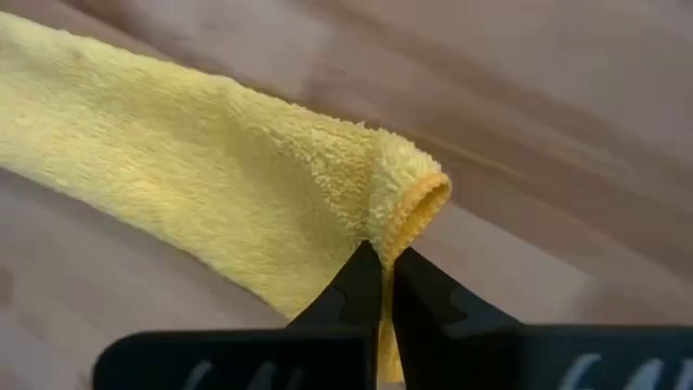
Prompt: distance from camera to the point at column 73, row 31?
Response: 7.4 in

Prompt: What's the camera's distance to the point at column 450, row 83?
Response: 5.6 in

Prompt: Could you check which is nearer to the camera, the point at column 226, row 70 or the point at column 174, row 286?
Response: the point at column 226, row 70

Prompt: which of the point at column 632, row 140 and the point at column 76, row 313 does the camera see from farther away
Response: the point at column 76, row 313

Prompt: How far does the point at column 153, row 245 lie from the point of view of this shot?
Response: 7.9 in

